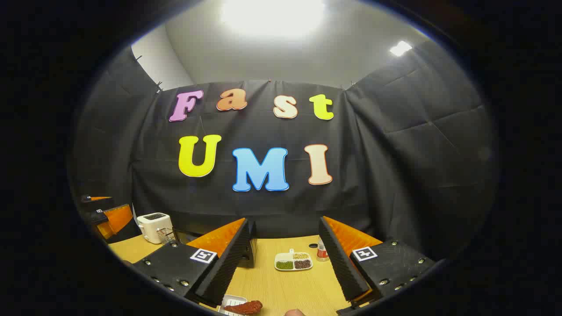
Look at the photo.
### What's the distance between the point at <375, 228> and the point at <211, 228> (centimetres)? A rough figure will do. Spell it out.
One hundred nine centimetres.

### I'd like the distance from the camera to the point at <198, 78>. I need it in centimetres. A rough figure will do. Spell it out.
One hundred seventy-nine centimetres.

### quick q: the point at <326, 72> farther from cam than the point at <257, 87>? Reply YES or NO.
YES.

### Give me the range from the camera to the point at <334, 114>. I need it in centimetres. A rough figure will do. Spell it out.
One hundred two centimetres.

